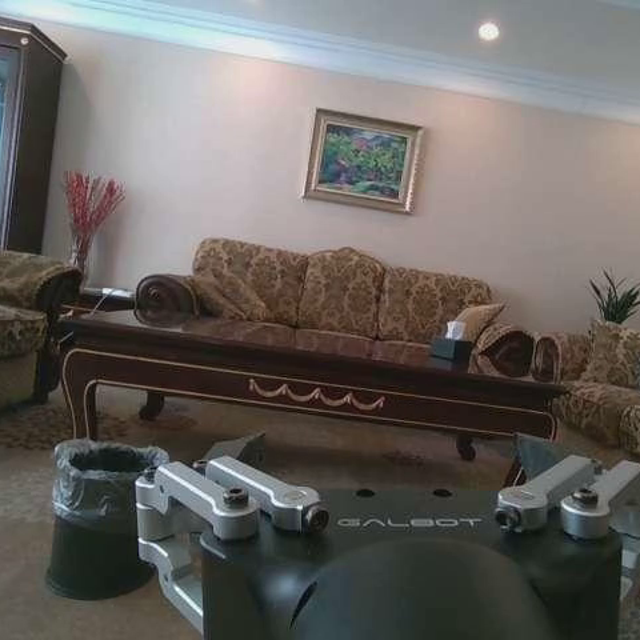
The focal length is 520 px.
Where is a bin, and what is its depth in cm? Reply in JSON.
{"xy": [96, 512], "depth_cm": 106.8}
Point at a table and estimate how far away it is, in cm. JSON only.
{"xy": [307, 367], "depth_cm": 173.2}
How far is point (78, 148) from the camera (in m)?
3.677
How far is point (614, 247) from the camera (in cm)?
394.2
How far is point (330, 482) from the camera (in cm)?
197.5
